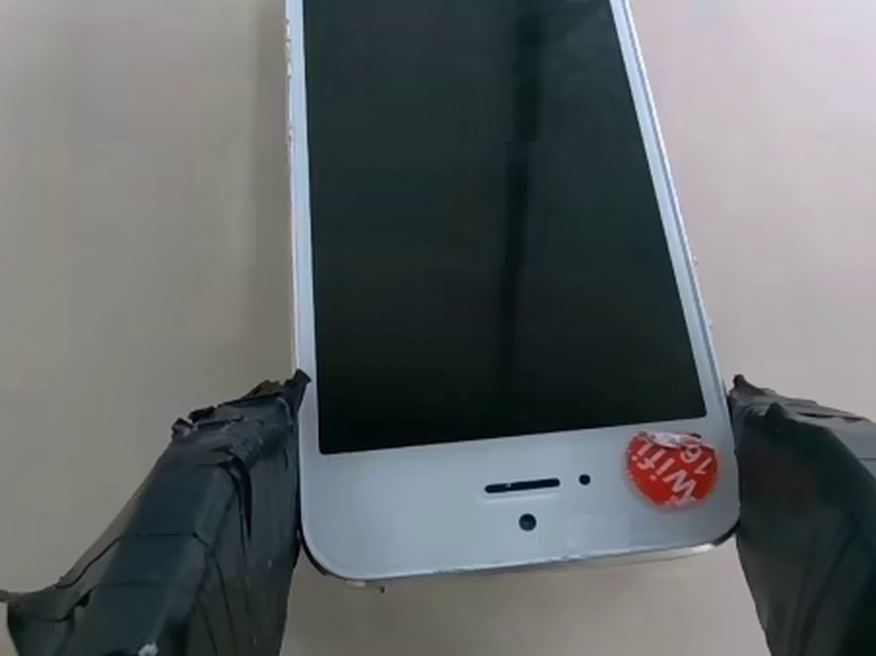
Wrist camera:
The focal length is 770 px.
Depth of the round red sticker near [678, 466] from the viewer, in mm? Approximately 95 millimeters
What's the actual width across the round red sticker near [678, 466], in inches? Approximately 0.5 inches
